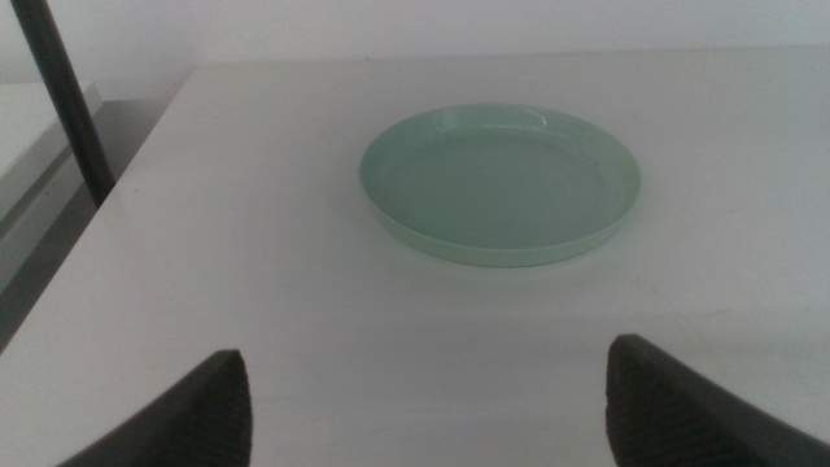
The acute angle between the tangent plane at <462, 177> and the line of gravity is 90 degrees.
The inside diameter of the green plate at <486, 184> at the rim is 18.2 centimetres.
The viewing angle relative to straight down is 53 degrees.
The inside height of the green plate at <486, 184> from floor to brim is 1.6 centimetres.
